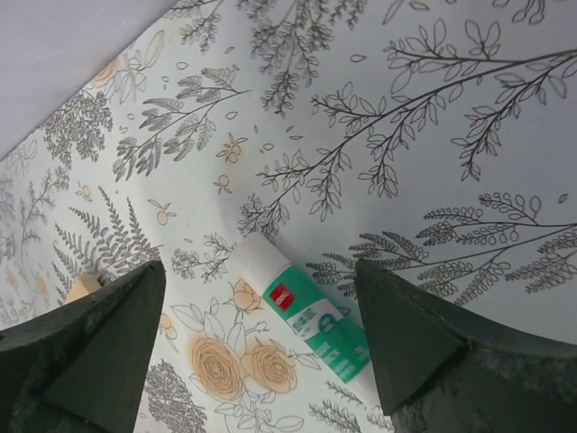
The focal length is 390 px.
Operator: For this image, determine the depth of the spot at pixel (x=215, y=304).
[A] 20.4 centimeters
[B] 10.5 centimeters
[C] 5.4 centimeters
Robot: A
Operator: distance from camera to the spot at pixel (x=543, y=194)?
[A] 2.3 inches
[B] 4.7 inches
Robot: B
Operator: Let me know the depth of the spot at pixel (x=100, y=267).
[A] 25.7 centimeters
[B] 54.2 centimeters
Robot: A
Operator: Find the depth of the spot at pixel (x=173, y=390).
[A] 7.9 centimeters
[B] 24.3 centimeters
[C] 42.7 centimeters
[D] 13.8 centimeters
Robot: B
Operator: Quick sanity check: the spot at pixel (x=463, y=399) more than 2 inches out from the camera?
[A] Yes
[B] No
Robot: A
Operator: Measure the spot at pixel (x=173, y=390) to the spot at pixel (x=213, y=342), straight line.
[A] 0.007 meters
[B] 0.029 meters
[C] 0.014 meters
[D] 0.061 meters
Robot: D
